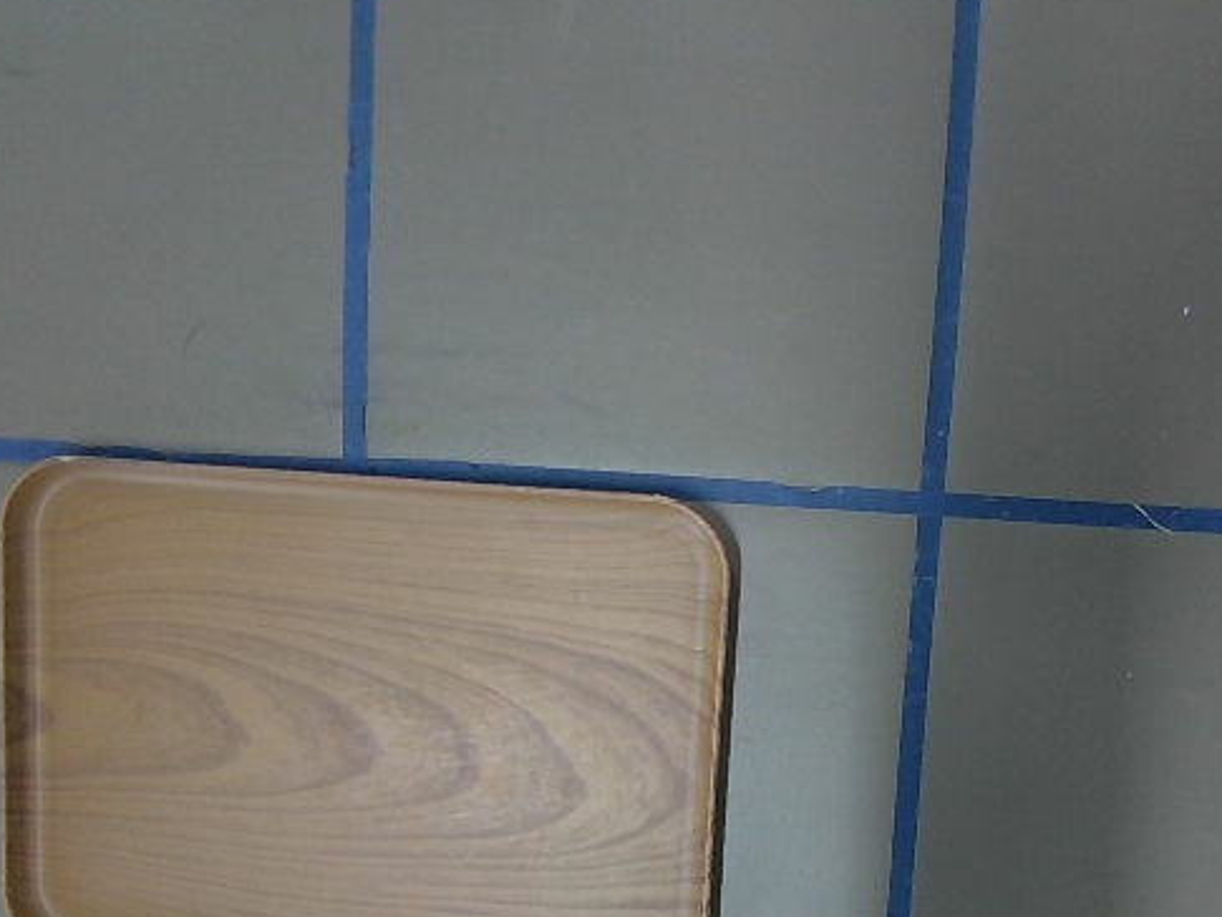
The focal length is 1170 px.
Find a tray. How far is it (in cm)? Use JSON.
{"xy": [359, 731], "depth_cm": 50.5}
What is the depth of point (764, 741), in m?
0.499
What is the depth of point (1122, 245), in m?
0.471
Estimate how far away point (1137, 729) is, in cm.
49.2
